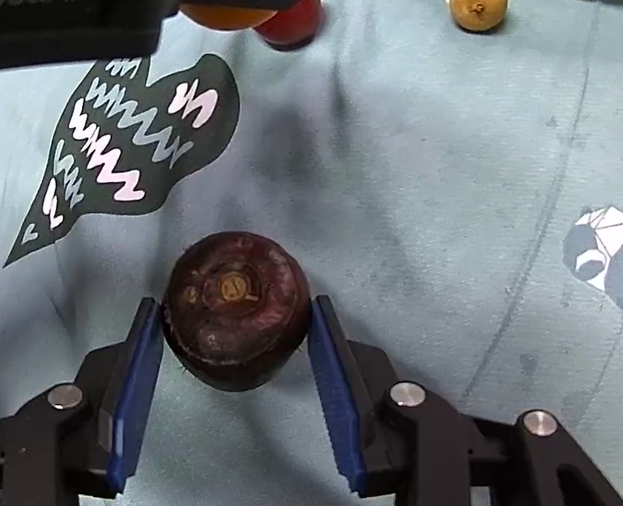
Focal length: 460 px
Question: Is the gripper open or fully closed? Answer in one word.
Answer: Open

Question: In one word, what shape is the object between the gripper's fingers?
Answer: Round

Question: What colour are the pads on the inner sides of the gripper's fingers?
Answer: Blue

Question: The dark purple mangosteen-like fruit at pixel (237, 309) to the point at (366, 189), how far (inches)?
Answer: 3.3

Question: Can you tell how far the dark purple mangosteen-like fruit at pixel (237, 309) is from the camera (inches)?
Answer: 4.4

